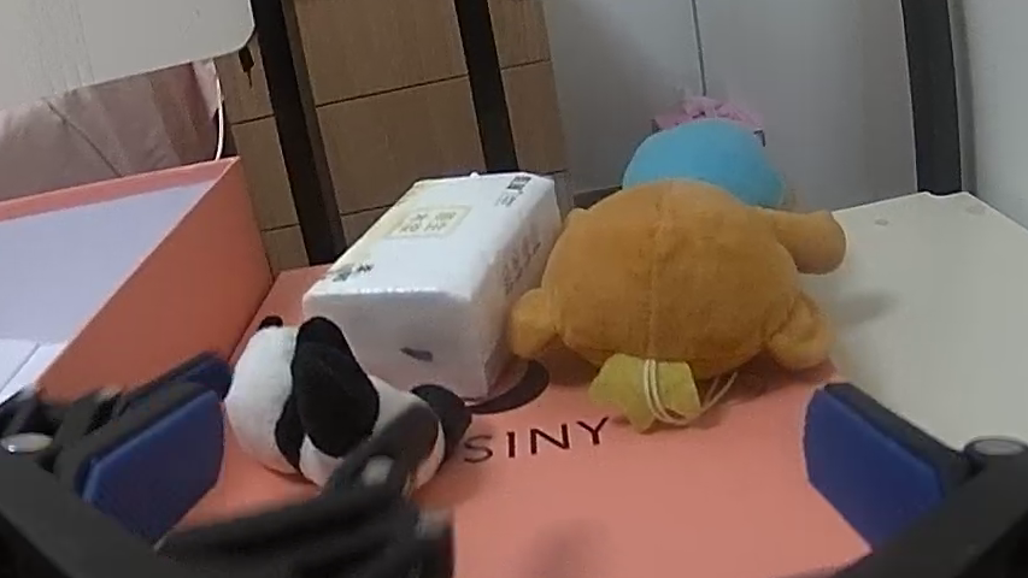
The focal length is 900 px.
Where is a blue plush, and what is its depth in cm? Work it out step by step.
Position in the image: (718, 153)
Edge pixels: (637, 147), (774, 167)
Apparent size = √((774 − 637)² + (167 − 147)²) = 138 px
Real size ≈ 7.6 cm
Depth = focal length × real size ÷ apparent size = 900 × 7.6 ÷ 138 = 49.6 cm
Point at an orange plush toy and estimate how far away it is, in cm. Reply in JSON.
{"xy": [671, 283], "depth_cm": 35.1}
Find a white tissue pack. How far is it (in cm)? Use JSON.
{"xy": [430, 277], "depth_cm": 40.1}
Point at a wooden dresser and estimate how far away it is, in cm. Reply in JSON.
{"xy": [377, 6], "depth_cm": 104.6}
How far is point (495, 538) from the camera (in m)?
0.311
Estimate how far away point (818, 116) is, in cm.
99.3
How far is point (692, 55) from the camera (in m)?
1.535
